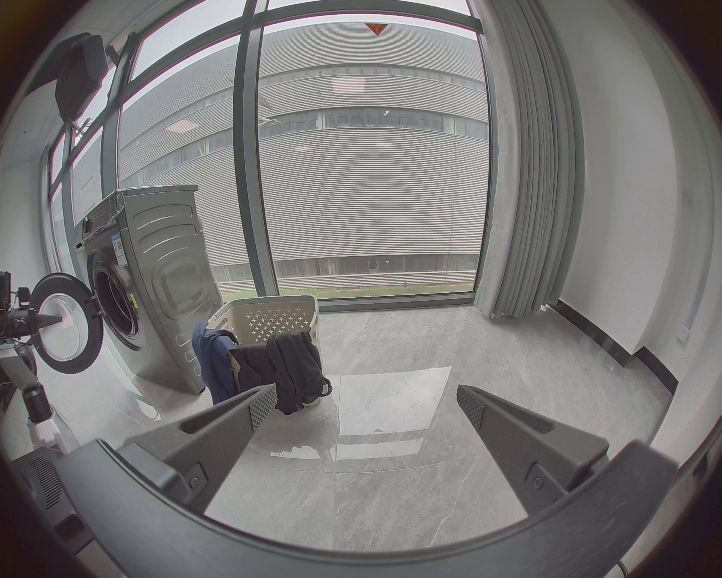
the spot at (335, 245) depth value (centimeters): 119
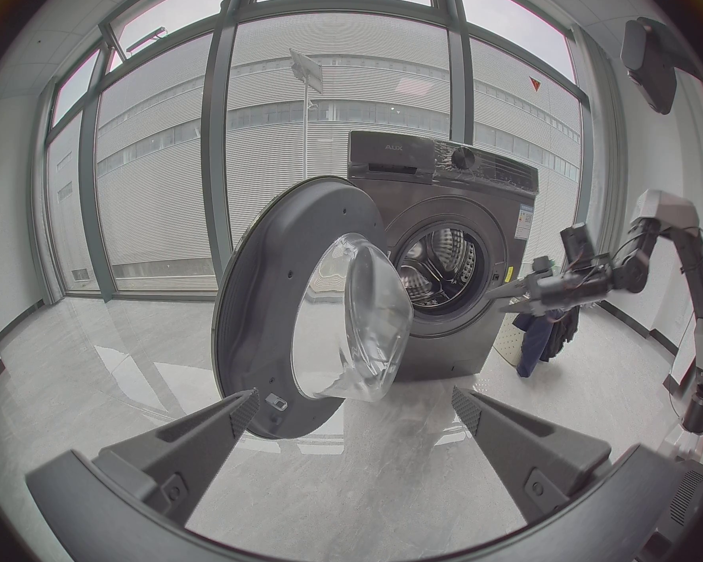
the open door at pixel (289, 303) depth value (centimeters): 21
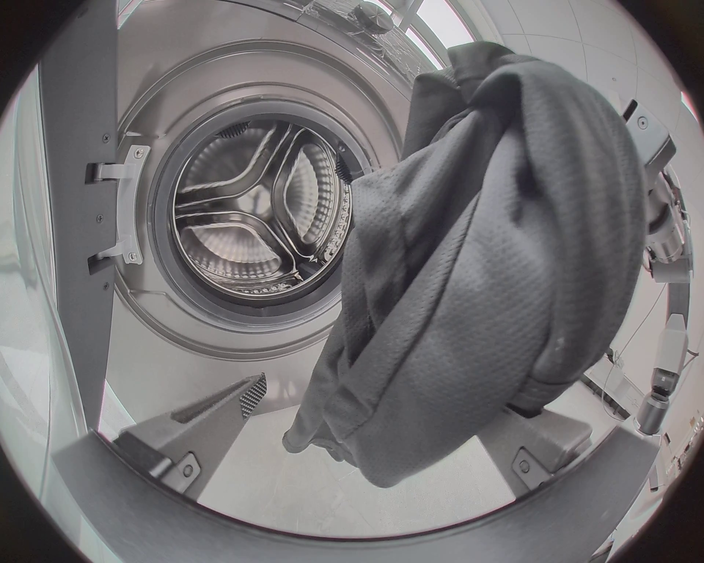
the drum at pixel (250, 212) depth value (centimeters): 44
